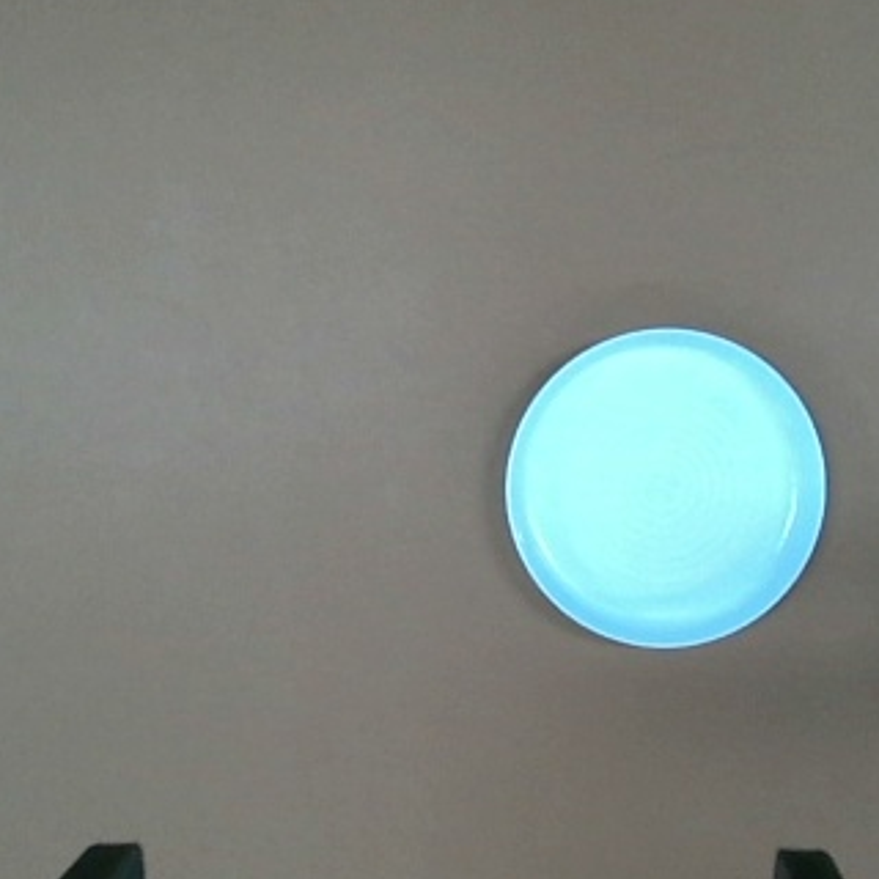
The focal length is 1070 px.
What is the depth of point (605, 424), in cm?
63.2
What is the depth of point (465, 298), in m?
0.632
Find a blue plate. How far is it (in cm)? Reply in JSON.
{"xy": [668, 484], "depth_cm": 63.4}
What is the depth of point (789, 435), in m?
0.626
